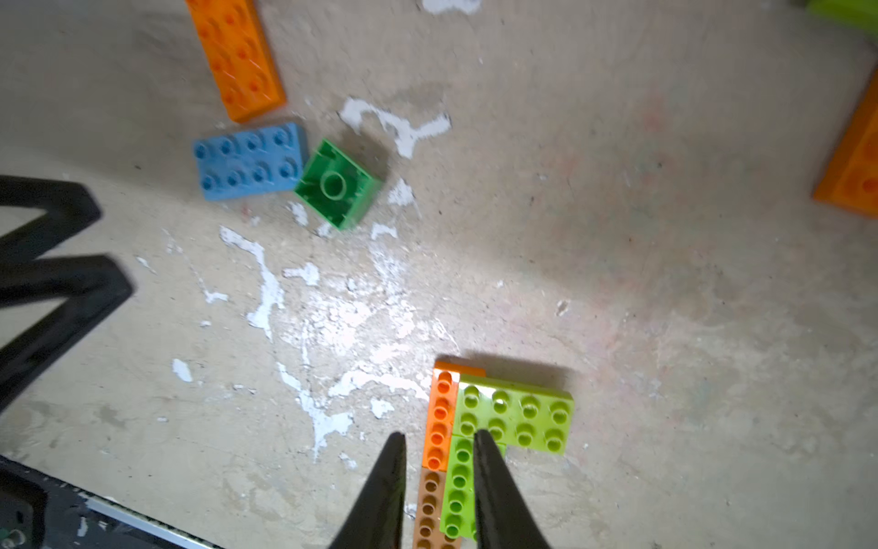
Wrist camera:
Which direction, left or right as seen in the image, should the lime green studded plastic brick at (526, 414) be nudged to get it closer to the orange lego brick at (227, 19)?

left

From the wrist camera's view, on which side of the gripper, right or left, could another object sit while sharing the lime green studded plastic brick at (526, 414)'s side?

right

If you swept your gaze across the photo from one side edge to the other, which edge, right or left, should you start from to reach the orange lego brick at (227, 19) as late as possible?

right

